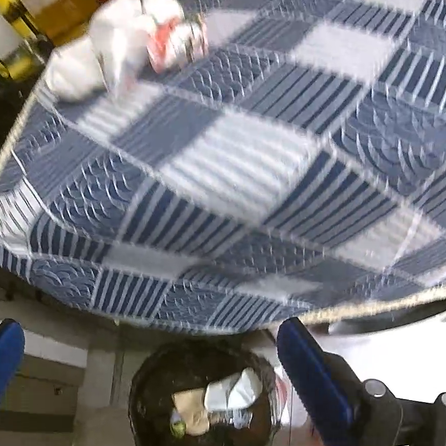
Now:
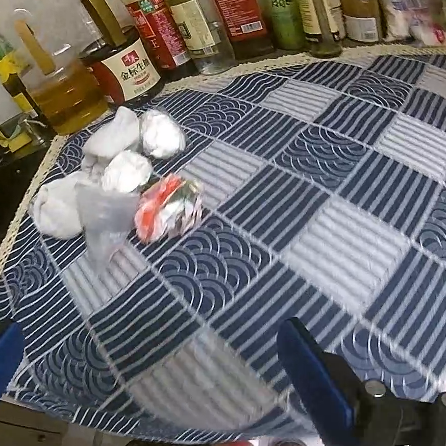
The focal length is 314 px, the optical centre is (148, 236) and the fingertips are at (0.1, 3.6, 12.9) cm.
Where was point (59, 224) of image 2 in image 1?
[74, 82]
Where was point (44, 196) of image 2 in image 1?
[56, 60]
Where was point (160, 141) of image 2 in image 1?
[162, 8]
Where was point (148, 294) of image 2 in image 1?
[167, 109]
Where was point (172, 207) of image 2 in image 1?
[181, 30]
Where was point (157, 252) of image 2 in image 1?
[172, 80]
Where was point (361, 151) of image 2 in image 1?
[341, 0]
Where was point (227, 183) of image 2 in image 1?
[226, 29]
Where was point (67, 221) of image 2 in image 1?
[82, 77]
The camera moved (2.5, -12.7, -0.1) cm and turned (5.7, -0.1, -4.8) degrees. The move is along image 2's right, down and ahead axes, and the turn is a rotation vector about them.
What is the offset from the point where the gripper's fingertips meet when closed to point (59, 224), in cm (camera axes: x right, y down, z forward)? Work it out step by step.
Same point in image 1: (74, 82)
Lens distortion: too large to triangulate
Depth ≈ 30.9 cm
Right of the camera ≈ -8.9 cm
Down from the camera ≈ -1.3 cm
From the fingertips = (right, down, depth) - fingertips = (-8.9, -1.3, 30.9) - (0.1, 3.6, 12.9) = (-9.0, -4.9, 18.0) cm
Would the fingertips close on that exact spot? no
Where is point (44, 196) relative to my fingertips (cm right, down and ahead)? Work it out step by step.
Same point in image 1: (56, 60)
Lens distortion: too large to triangulate
Depth ≈ 31.3 cm
Right of the camera ≈ -10.8 cm
Down from the camera ≈ -4.2 cm
From the fingertips = (right, down, depth) - fingertips = (-10.8, -4.2, 31.3) - (0.1, 3.6, 12.9) = (-10.9, -7.8, 18.4) cm
Would the fingertips close on that exact spot? no
